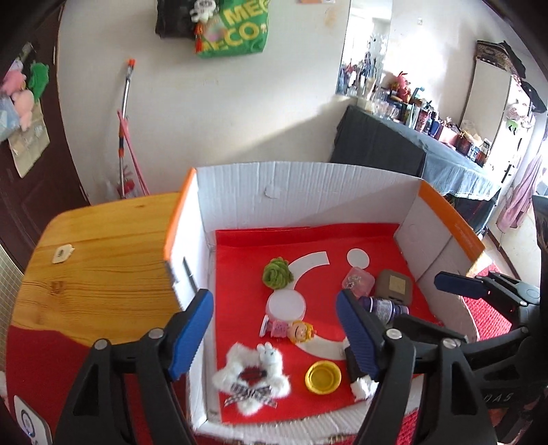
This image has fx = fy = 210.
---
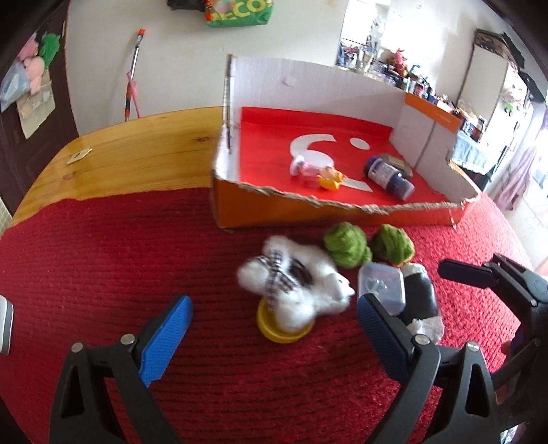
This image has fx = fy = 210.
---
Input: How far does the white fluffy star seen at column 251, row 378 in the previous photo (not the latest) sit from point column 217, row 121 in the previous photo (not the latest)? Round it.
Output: Estimated: 135 cm.
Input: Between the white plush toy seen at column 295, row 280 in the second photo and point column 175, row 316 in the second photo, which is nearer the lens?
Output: The closer one is point column 175, row 316 in the second photo.
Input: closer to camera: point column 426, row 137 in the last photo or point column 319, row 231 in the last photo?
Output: Point column 319, row 231 in the last photo, it seems.
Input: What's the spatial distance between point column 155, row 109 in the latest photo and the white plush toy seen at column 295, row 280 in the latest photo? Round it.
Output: About 155 cm apart.
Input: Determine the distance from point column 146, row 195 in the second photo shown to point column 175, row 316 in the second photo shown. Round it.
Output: roughly 14 cm
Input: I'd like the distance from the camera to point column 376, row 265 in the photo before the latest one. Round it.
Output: Point column 376, row 265 in the photo before the latest one sits about 26 cm away.
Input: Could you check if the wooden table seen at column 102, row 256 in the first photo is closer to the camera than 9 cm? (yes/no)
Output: No.
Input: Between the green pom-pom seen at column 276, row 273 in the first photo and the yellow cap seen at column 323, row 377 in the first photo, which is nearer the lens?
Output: The yellow cap, it seems.
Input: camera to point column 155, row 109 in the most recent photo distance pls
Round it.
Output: About 107 cm from the camera.
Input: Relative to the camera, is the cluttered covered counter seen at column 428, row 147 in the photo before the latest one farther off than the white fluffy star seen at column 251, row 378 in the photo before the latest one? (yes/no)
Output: Yes.
